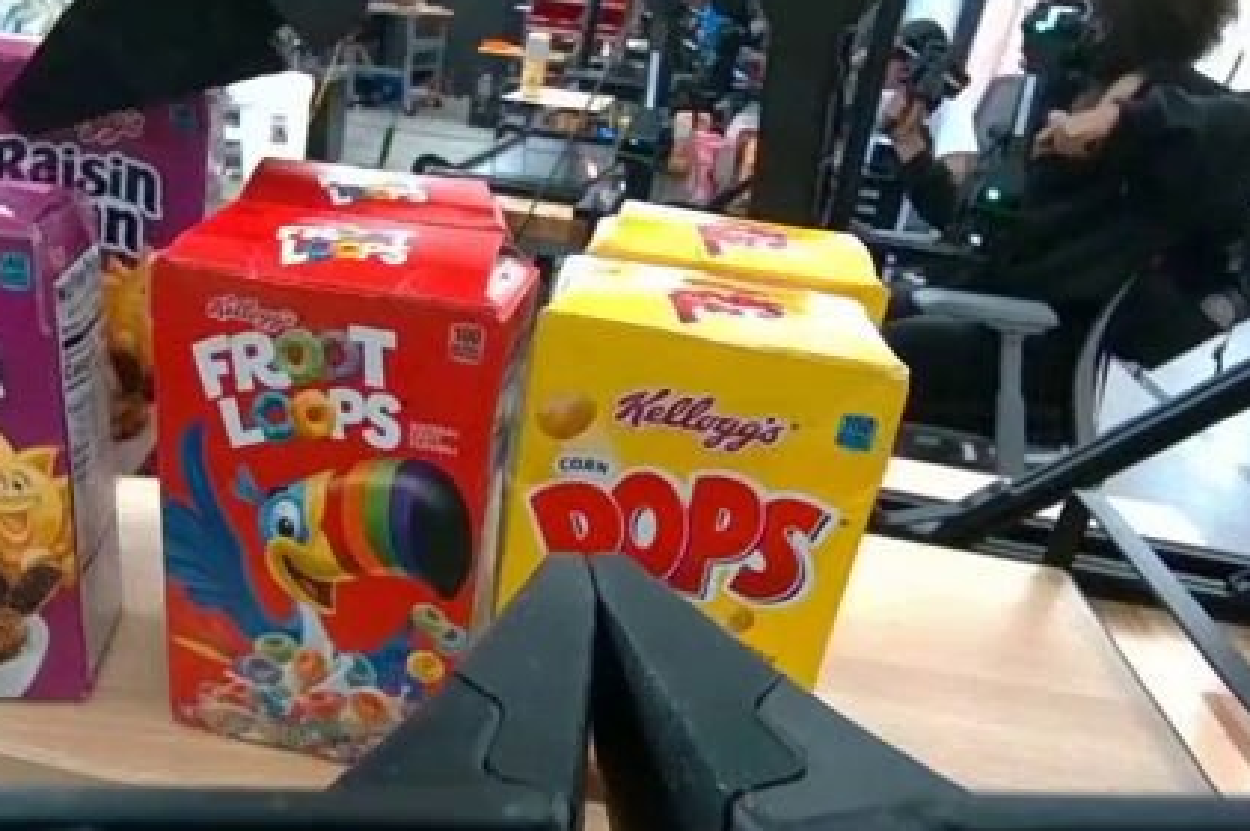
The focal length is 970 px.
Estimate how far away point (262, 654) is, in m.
0.224
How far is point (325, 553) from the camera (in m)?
0.210
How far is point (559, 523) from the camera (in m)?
0.206
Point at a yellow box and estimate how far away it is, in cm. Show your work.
Position in the image: (717, 381)
Edge pixels: (525, 406), (871, 504)
Span in pixels = √((871 - 525)² + (504 - 406)²) = 360 px
True span ≈ 7.3 cm
Distance = focal length · true span / span in pixels = 970 · 7.3 / 360 = 19.7 cm
